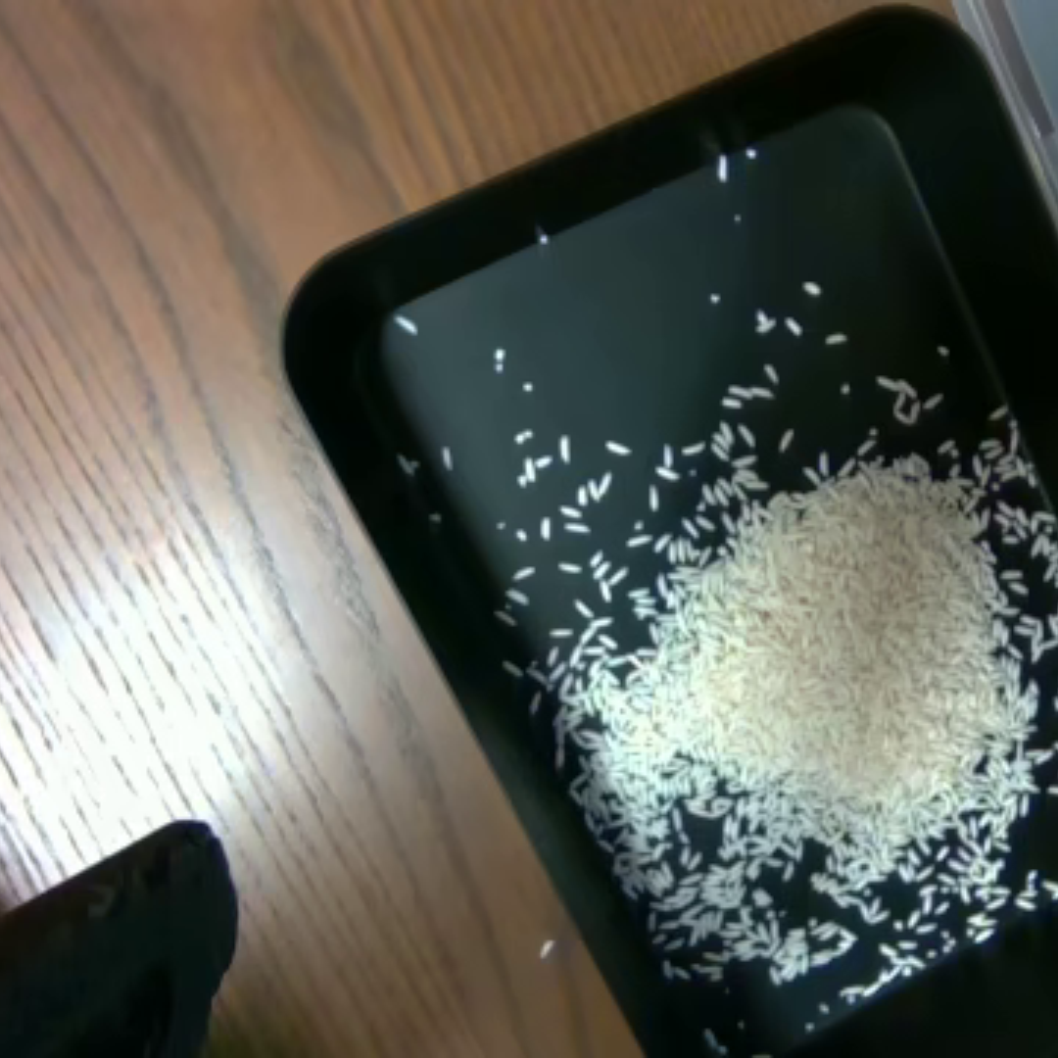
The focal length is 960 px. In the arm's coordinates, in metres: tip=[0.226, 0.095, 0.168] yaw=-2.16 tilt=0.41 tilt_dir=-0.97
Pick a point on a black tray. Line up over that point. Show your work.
Black tray: pixel (883, 207)
Going straight down, the gripper lands at: (555, 605)
Error right in the picture ≈ 0.091 m
Error up in the picture ≈ 0.112 m
Picture right, in the arm's axes = (cos(yaw), sin(yaw)) = (cos(-2.16), sin(-2.16)) = (-0.556, -0.831)
Picture up, in the arm's axes = (-sin(yaw), cos(yaw)) = (0.831, -0.556)
Move = error right × picture right + error up × picture up = 0.091 × (-0.556, -0.831) + 0.112 × (0.831, -0.556) = (0.042, -0.138) m
New position = tip + move = (0.226, 0.095) + (0.042, -0.138) = (0.268, -0.043) m
Distance to move = √(0.042² + (-0.138)²) = 0.144 m
Lined up to begin with (within 0.02 m)? 0.144 ≥ 0.02, so no
